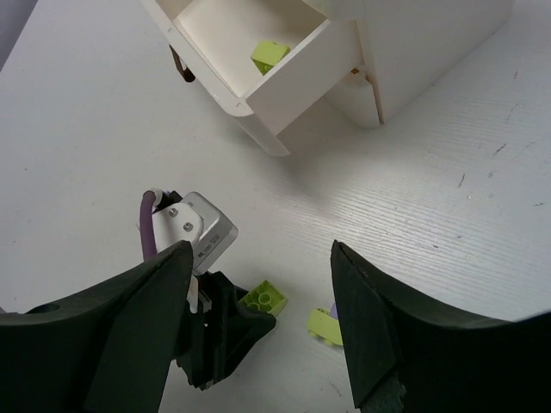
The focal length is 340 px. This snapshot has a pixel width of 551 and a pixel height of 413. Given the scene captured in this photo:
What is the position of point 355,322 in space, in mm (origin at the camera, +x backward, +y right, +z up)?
(-107, 25, -35)

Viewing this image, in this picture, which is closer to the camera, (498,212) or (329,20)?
(329,20)

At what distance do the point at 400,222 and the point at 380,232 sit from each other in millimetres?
22

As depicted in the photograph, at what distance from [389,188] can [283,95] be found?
14.9 cm

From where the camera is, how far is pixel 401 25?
0.258 meters

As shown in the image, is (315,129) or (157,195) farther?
(315,129)

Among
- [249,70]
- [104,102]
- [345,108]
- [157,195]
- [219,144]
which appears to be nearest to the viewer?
[157,195]

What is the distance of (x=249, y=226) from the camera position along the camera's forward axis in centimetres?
39.1

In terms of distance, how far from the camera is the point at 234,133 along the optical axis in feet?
1.430

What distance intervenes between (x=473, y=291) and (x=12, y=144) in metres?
0.773

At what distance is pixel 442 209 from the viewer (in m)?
0.319

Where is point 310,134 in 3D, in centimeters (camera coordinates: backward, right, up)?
(-39.4, 4.0, 9.0)

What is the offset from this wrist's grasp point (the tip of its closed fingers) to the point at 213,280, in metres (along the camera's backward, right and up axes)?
(-0.093, -0.038, -0.033)

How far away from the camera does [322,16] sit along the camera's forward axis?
12.43 inches

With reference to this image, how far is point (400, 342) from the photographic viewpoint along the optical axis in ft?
0.230

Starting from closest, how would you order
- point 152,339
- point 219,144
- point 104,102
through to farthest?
point 152,339 < point 219,144 < point 104,102

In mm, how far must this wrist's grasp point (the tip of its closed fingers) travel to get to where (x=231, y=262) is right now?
246

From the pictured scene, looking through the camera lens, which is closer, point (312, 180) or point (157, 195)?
point (157, 195)

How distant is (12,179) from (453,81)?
2.317 feet

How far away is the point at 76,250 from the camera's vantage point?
488 mm

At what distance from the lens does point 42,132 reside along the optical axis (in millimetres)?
601

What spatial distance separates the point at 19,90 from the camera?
0.669 m

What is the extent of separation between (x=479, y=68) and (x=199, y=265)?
1.105 ft

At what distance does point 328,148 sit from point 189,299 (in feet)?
0.771

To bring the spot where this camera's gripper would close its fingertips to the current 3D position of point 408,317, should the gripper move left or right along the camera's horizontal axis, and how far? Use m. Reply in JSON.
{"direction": "right", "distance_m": 0.034}

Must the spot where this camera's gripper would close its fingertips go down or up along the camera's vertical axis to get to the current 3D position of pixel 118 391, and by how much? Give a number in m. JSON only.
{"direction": "down", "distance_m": 0.027}

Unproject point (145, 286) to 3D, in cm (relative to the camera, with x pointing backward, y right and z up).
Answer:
(-9.6, -3.7, -2.1)
